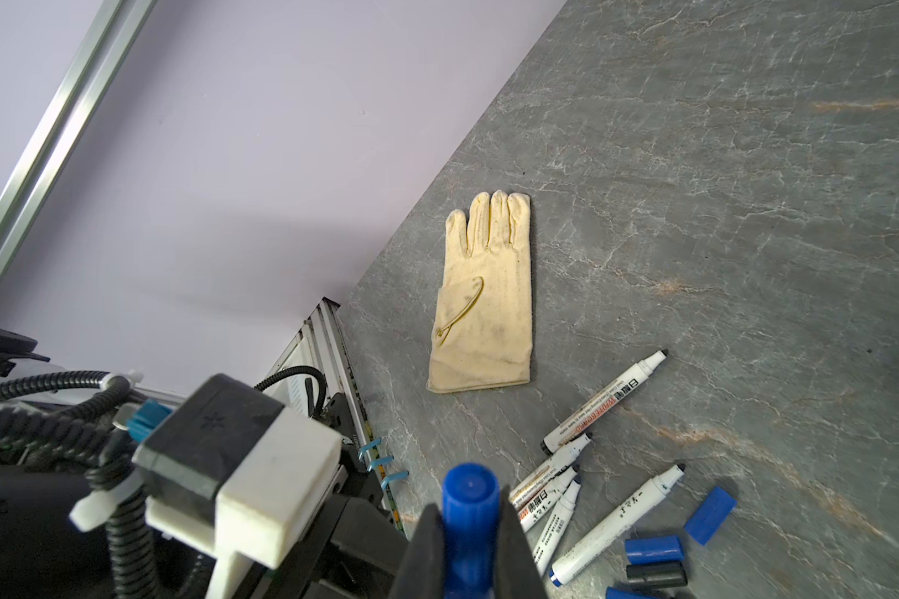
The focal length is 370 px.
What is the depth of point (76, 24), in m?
0.390
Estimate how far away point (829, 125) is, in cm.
27.7
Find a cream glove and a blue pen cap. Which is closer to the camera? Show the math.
Cream glove: pixel (485, 297), depth ≈ 42.9 cm
Blue pen cap: pixel (467, 521), depth ≈ 8.0 cm
Compare the depths: 8.0 < 42.9
Closer: blue pen cap
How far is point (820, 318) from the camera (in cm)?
24.0
